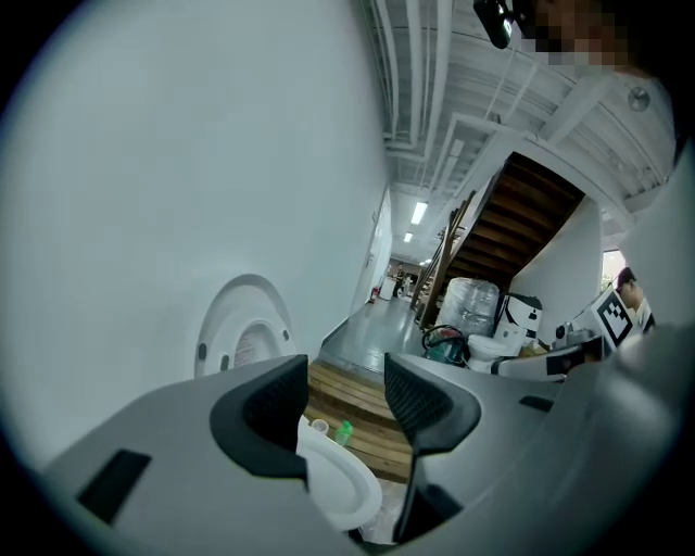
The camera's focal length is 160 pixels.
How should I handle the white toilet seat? Grip it by the edge and move it slowly on its hinge so it doesn't slam.
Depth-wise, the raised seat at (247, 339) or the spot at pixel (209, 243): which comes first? spot at pixel (209, 243)
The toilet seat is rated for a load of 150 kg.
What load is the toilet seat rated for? 150 kg
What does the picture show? A fisheye view from a gripper in a bathroom-like mock-up area, with a raised toilet seat by a white wall, a wooden staircase and a hallway beyond.
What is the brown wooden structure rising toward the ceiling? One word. Staircase
